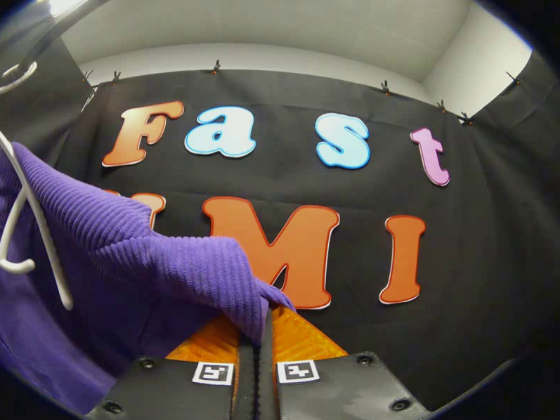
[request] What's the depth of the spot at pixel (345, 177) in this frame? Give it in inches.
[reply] approximately 26.7 inches
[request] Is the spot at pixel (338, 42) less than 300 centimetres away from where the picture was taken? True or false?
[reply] true
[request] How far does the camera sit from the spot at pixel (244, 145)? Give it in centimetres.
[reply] approximately 68.8 centimetres
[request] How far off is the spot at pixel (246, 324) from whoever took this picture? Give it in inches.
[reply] approximately 3.6 inches
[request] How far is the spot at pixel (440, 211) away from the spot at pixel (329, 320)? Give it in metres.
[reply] approximately 0.572 metres
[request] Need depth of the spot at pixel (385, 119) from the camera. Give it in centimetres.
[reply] approximately 80.3 centimetres
